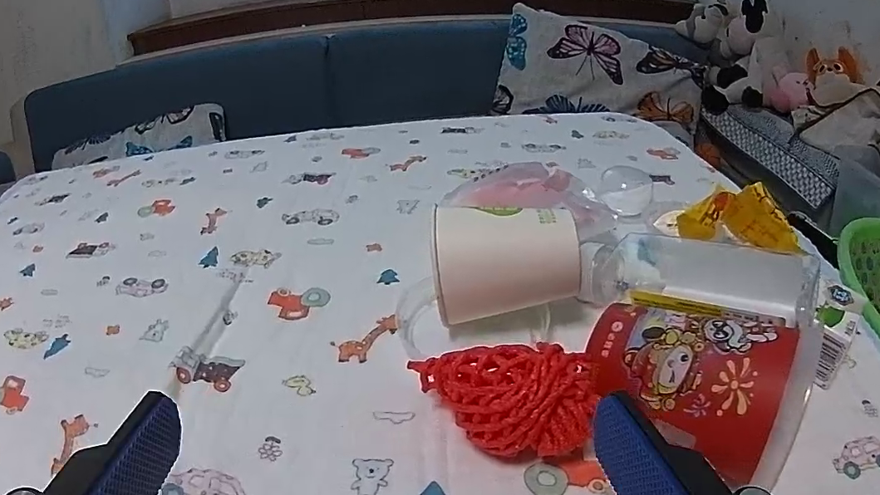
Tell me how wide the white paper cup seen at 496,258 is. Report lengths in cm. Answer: Best guess: 8.1 cm.
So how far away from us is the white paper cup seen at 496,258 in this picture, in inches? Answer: Close to 10.9 in.
